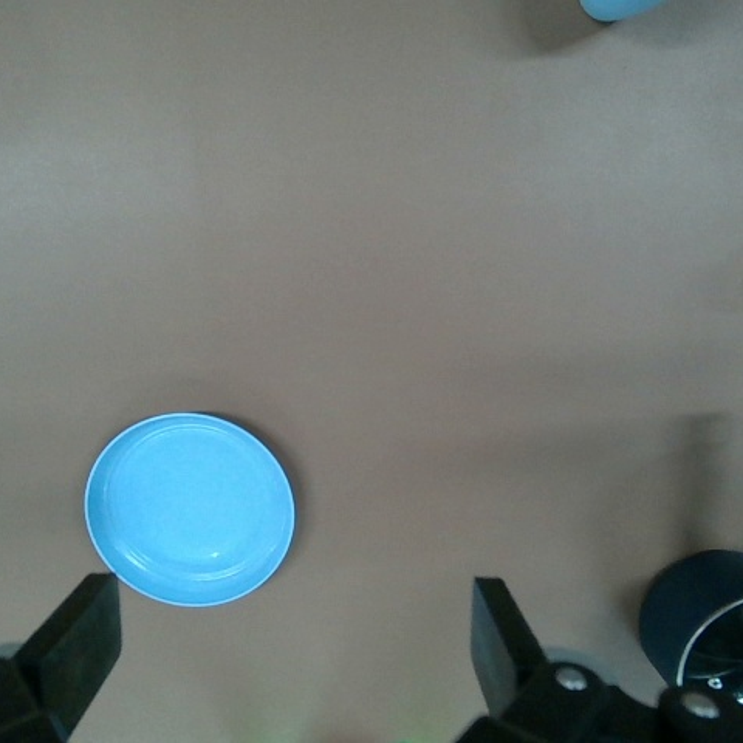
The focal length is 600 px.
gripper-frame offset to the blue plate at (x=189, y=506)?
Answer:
Left: 134 millimeters / down: 118 millimeters / forward: 411 millimeters
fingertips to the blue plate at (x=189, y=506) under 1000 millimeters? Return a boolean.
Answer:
True
